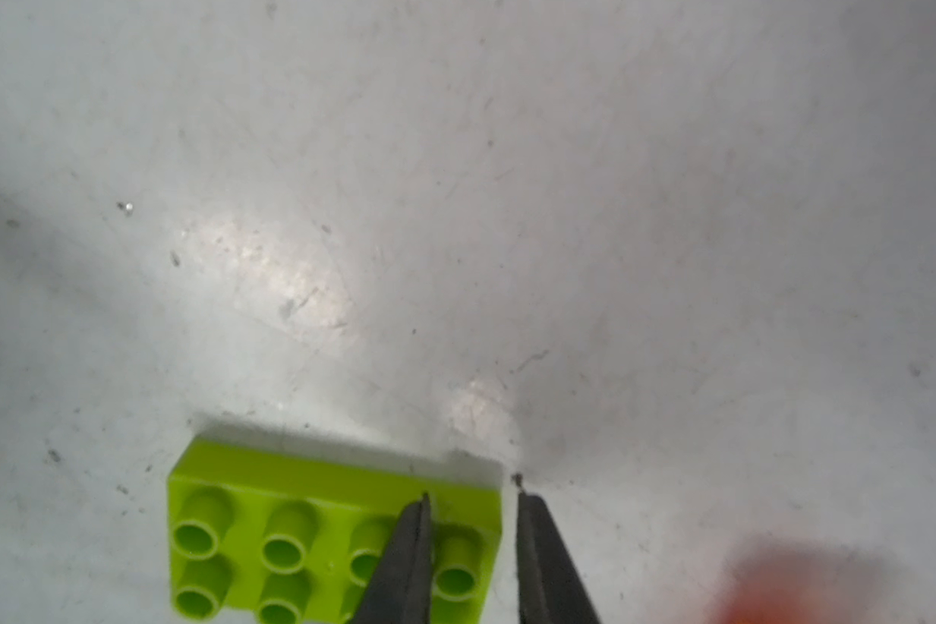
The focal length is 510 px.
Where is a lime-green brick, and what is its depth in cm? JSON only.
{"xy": [277, 524], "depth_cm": 9.4}
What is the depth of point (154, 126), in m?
0.081
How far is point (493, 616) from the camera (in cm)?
11.7
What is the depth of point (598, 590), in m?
0.114
